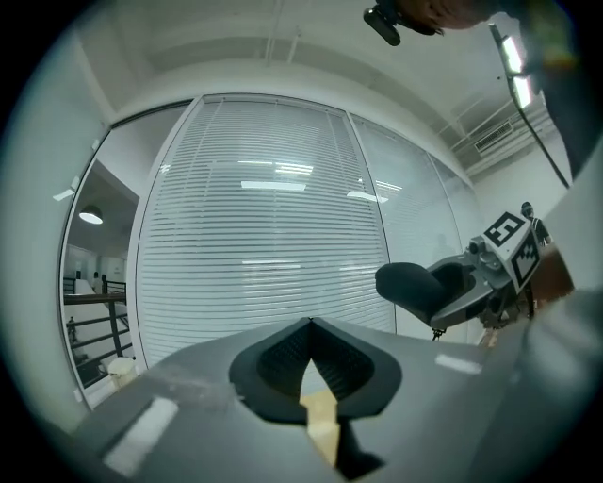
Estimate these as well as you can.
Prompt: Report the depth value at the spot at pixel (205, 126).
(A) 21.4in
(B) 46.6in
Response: (A) 21.4in

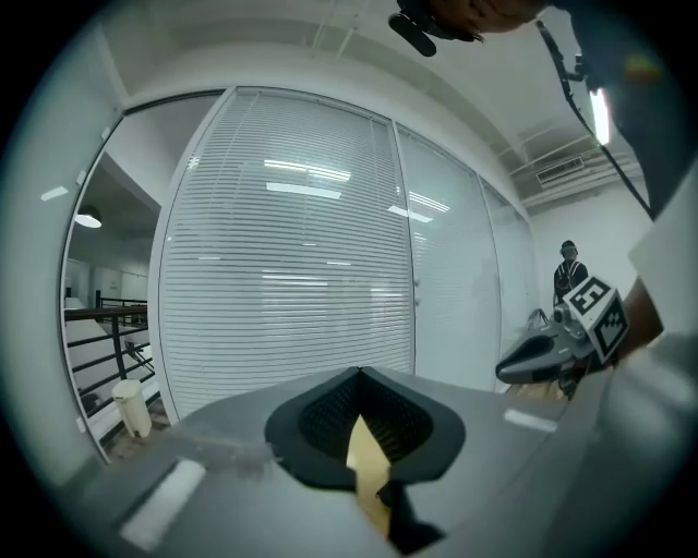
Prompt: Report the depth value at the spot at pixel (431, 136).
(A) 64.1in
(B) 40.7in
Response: (B) 40.7in

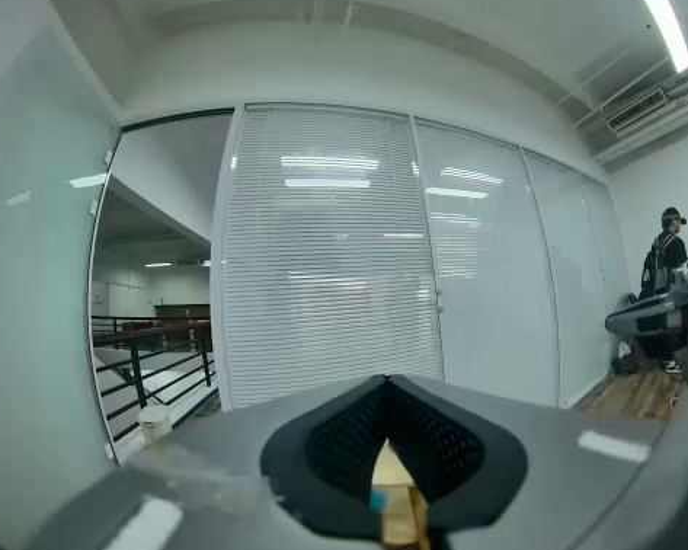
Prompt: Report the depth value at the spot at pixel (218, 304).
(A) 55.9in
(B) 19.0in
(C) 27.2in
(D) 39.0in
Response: (D) 39.0in

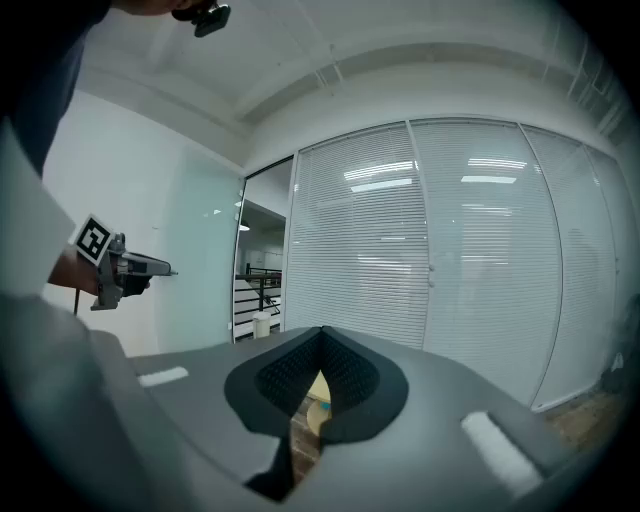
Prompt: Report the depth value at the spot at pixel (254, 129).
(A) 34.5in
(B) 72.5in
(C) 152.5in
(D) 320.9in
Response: (B) 72.5in

